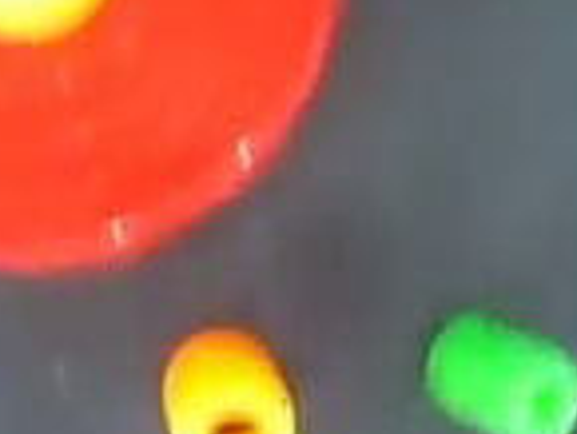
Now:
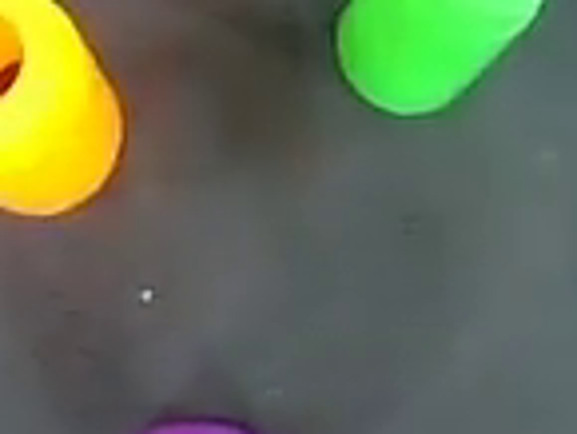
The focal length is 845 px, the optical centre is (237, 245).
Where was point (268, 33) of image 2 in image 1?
[392, 358]
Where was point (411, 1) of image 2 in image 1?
[497, 425]
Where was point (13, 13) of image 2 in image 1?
[273, 433]
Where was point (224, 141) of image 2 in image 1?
[349, 427]
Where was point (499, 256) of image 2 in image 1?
out of view
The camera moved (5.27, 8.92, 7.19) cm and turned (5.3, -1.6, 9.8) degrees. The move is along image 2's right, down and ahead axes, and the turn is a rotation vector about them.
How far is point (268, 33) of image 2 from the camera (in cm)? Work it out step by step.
Match in image 1: (392, 358)
Lens distortion: small
Without the rotation = (392, 358) rotated by (-5.3, 1.6, -9.8) degrees = (443, 408)
Parallax in y = 408 - 33 = 375 px
Pixels from centre = 408 - 245 = 163 px
Depth = (focal length * move down - pixels from centre * move ahead) / parallax = (845 * 8.92 - 163 * 7.19) / 375 = (7537.4 - 1171.97) / 375 = 6365.43 / 375 = 17.0 cm
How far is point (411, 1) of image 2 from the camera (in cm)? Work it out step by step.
Match in image 1: (497, 425)
Lens distortion: too large to triangulate
Depth by eye ≈ 12.4 cm
